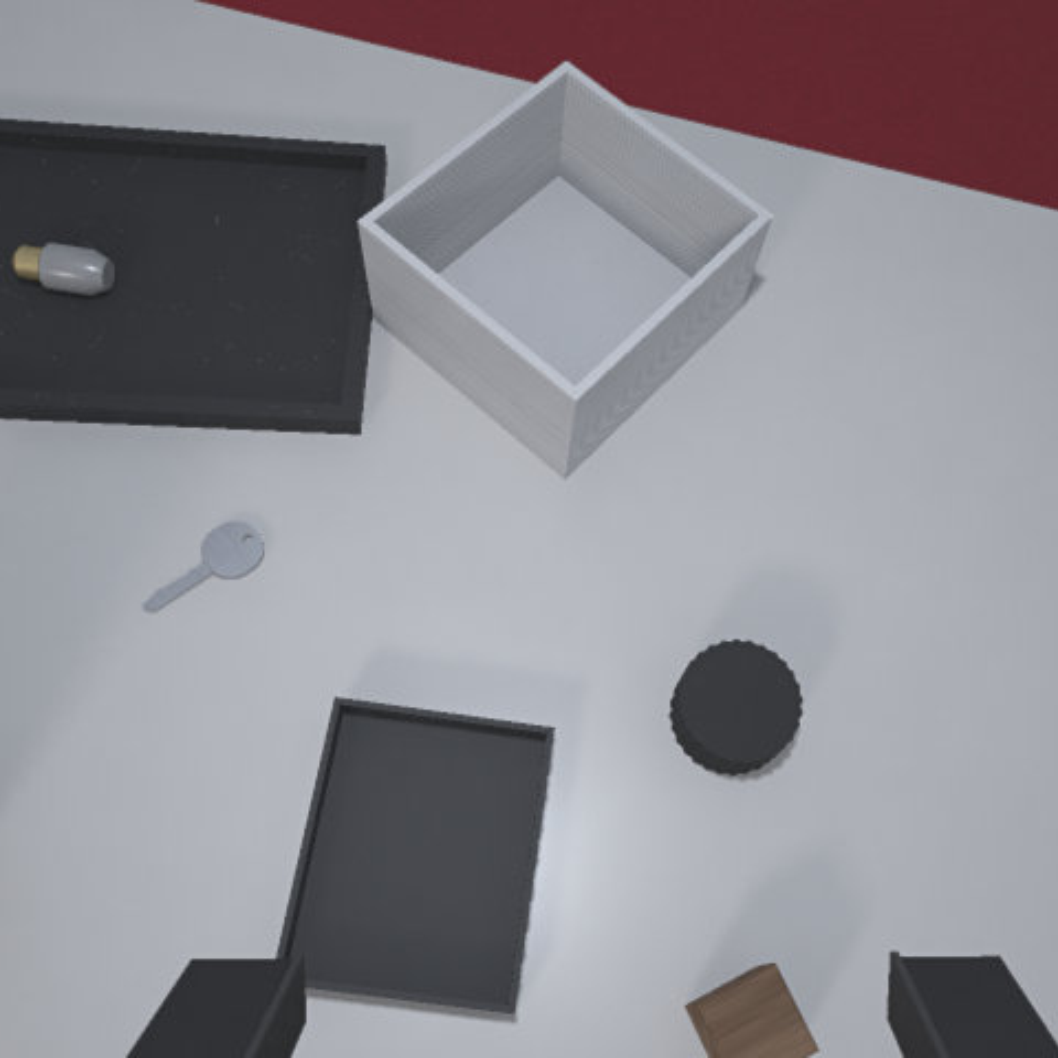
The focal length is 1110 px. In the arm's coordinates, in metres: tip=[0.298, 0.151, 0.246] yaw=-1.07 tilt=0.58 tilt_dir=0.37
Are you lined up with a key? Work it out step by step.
Key: at (217, 560)
Spot straight below the gripper: (529, 1001)
Error right in the picture ≈ -0.135 m
Error up in the picture ≈ 0.168 m
Picture right, in the arm's axes = (cos(yaw), sin(yaw)) = (cos(-1.07), sin(-1.07)) = (0.480, -0.877)
Picture up, in the arm's axes = (-sin(yaw), cos(yaw)) = (0.877, 0.480)
Move = error right × picture right + error up × picture up = -0.135 × (0.480, -0.877) + 0.168 × (0.877, 0.480) = (0.083, 0.199) m
New position = tip + move = (0.298, 0.151) + (0.083, 0.199) = (0.381, 0.350) m
Length of the move = √(0.083² + 0.199²) = 0.216 m
Lined up (within 0.02 m)? 0.216 ≥ 0.02, so no
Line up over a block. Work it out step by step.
Block: at (752, 1019)
Spot straight below the gripper: (529, 1001)
Error right in the picture ≈ 0.077 m
Error up in the picture ≈ -0.006 m
Picture right, in the arm's axes = (cos(yaw), sin(yaw)) = (cos(-1.07), sin(-1.07)) = (0.480, -0.877)
Picture up, in the arm's axes = (-sin(yaw), cos(yaw)) = (0.877, 0.480)
Move = error right × picture right + error up × picture up = 0.077 × (0.480, -0.877) + (-0.006) × (0.877, 0.480) = (0.032, -0.070) m
New position = tip + move = (0.298, 0.151) + (0.032, -0.070) = (0.330, 0.081) m
Length of the move = √(0.032² + (-0.070)²) = 0.077 m
Lined up to begin with (within 0.02 m)? 0.077 ≥ 0.02, so no
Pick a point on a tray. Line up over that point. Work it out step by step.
Tray: at (419, 856)
Spot straight below the gripper: (529, 1001)
Error right in the picture ≈ -0.044 m
Error up in the picture ≈ 0.051 m
Picture right, in the arm's axes = (cos(yaw), sin(yaw)) = (cos(-1.07), sin(-1.07)) = (0.480, -0.877)
Picture up, in the arm's axes = (-sin(yaw), cos(yaw)) = (0.877, 0.480)
Move = error right × picture right + error up × picture up = -0.044 × (0.480, -0.877) + 0.051 × (0.877, 0.480) = (0.024, 0.063) m
New position = tip + move = (0.298, 0.151) + (0.024, 0.063) = (0.322, 0.214) m
Length of the move = √(0.024² + 0.063²) = 0.067 m
Lined up to begin with (within 0.02 m)? 0.067 ≥ 0.02, so no
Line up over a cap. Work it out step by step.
Cap: at (735, 706)
Spot straight below the gripper: (529, 1001)
Error right in the picture ≈ 0.076 m
Error up in the picture ≈ 0.106 m
Picture right, in the arm's axes = (cos(yaw), sin(yaw)) = (cos(-1.07), sin(-1.07)) = (0.480, -0.877)
Picture up, in the arm's axes = (-sin(yaw), cos(yaw)) = (0.877, 0.480)
Move = error right × picture right + error up × picture up = 0.076 × (0.480, -0.877) + 0.106 × (0.877, 0.480) = (0.129, -0.016) m
New position = tip + move = (0.298, 0.151) + (0.129, -0.016) = (0.427, 0.135) m
Length of the move = √(0.129² + (-0.016)²) = 0.130 m
Lined up to begin with (within 0.02 m)? 0.130 ≥ 0.02, so no
